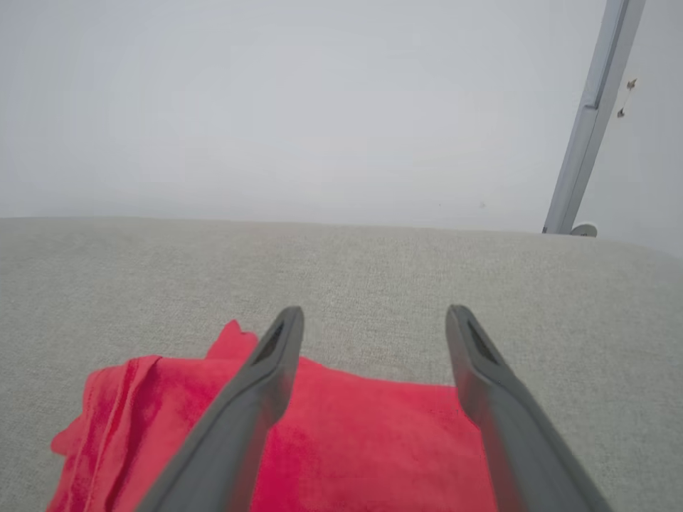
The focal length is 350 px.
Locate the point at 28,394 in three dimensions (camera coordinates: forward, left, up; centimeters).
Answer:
(25.9, 22.5, -10.0)

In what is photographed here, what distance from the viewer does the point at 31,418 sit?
0.795 feet

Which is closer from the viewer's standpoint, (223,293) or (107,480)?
(107,480)

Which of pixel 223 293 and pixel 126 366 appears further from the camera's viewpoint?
pixel 223 293

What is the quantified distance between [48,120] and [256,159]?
367 millimetres

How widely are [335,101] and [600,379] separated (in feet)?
1.50

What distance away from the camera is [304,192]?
0.60 metres

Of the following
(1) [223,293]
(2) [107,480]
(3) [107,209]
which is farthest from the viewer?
(3) [107,209]

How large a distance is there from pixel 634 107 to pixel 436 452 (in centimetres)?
54.1

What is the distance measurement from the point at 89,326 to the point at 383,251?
0.27 metres

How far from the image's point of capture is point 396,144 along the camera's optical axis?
0.53m

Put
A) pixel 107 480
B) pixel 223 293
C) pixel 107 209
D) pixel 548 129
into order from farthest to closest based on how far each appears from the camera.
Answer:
pixel 107 209, pixel 548 129, pixel 223 293, pixel 107 480

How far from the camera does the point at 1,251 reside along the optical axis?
456 millimetres

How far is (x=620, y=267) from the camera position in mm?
326

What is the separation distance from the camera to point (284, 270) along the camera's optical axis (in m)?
0.35

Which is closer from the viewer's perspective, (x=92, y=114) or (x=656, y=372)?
(x=656, y=372)

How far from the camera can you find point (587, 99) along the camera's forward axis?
0.45 m

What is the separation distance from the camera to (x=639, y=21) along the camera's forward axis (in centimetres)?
38.8

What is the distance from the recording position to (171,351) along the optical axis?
10.84 inches

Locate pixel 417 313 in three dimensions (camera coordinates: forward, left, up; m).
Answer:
(0.286, -0.063, -0.047)

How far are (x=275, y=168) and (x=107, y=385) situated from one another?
0.44 m

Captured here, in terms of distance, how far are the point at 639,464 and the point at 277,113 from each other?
0.55 meters

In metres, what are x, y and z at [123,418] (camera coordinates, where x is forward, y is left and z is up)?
(0.185, 0.111, -0.083)
